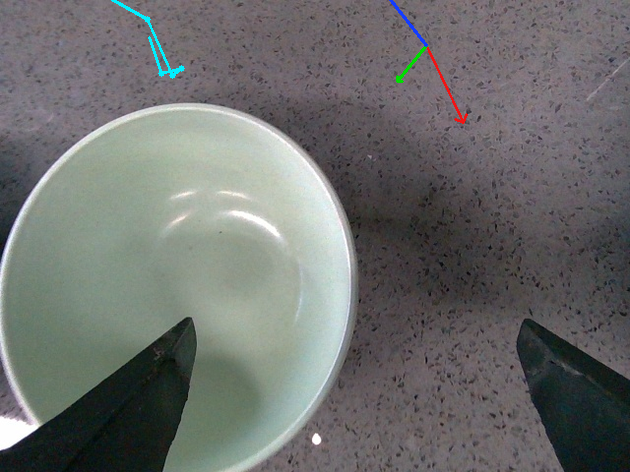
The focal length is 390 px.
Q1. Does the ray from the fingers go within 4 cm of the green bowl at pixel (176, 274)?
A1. No.

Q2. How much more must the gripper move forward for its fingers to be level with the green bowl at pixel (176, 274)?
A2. 8.0 cm.

